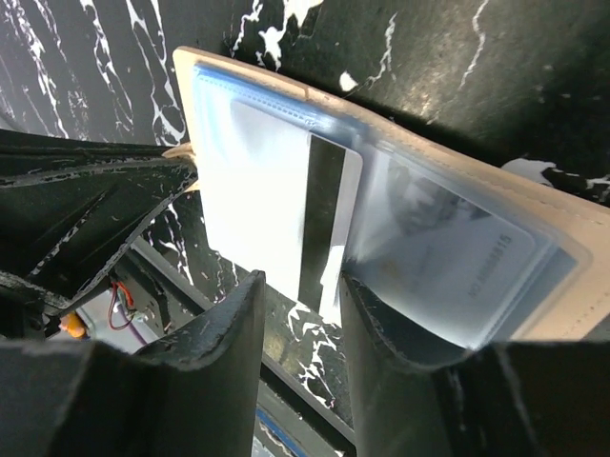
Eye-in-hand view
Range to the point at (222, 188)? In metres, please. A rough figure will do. Its depth is about 0.16 metres.
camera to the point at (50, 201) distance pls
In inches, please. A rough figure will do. 6 inches.
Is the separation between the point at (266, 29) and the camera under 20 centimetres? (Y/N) Y
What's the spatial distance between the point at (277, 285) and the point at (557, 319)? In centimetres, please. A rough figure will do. About 11 centimetres, straight-line.
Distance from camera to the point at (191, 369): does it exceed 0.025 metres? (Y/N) Y
